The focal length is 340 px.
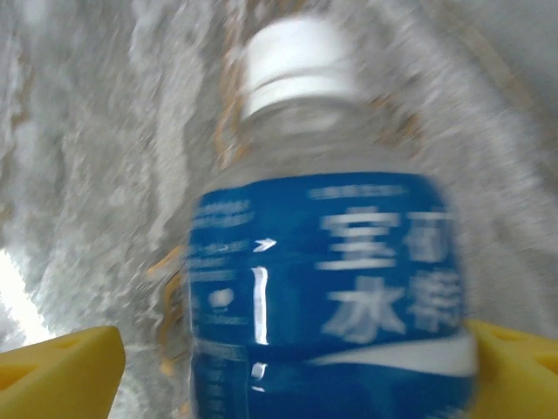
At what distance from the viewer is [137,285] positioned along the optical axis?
0.115m

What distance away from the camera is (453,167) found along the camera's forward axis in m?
0.117

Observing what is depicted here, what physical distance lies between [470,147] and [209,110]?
91 millimetres

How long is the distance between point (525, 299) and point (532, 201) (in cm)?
3.4

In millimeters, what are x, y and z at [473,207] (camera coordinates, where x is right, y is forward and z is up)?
(67, 117, 1)

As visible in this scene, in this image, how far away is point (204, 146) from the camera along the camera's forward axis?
11.6 centimetres

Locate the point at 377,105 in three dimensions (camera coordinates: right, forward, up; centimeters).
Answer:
(3.3, 11.7, 3.6)

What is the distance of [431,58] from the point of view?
117 mm

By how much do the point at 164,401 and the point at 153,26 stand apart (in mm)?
128

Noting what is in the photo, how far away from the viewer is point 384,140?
0.117m

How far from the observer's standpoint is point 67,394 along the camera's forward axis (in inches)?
2.82

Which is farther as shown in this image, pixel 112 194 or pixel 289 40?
pixel 112 194

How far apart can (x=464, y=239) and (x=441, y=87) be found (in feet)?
0.174

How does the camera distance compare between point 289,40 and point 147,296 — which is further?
point 147,296

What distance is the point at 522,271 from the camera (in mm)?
117

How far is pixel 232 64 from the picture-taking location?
0.381ft
